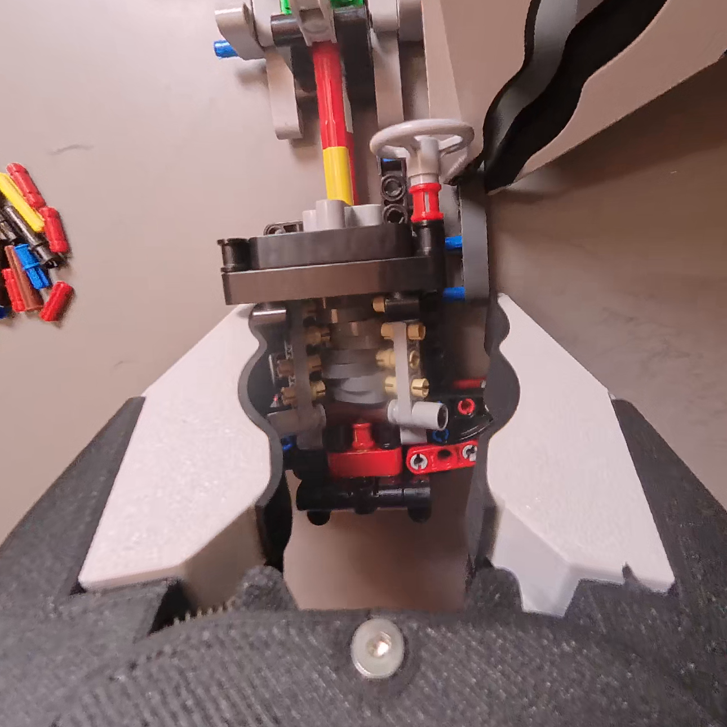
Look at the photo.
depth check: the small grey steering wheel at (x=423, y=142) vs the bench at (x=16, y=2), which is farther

bench

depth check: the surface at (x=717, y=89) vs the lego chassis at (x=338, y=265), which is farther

surface at (x=717, y=89)

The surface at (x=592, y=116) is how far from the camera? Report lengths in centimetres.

10.0

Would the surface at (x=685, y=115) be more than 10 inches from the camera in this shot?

no

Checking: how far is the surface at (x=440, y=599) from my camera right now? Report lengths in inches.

7.1

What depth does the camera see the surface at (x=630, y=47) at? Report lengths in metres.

0.084

